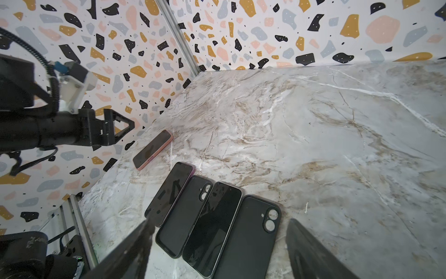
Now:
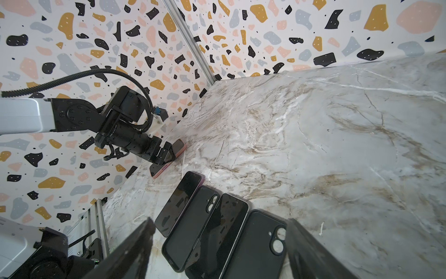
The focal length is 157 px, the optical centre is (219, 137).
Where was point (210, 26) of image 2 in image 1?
[197, 14]
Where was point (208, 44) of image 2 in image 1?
[194, 33]
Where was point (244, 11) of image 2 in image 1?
[233, 3]
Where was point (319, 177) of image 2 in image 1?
[303, 164]
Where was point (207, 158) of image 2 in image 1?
[196, 149]
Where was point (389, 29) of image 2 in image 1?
[360, 37]
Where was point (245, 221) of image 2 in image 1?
[239, 206]
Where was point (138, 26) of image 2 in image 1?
[116, 5]
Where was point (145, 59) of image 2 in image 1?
[125, 42]
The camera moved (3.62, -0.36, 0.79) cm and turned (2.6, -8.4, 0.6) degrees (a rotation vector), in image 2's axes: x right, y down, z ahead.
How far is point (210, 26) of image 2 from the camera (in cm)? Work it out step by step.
Match in image 1: (197, 14)
Lens distortion: small, but non-square pixels can throw off triangulation
Depth by eye ≈ 63.8 cm
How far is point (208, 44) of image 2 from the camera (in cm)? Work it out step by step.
Match in image 1: (194, 33)
Lens distortion: small, but non-square pixels can throw off triangulation
Depth by eye ≈ 71.5 cm
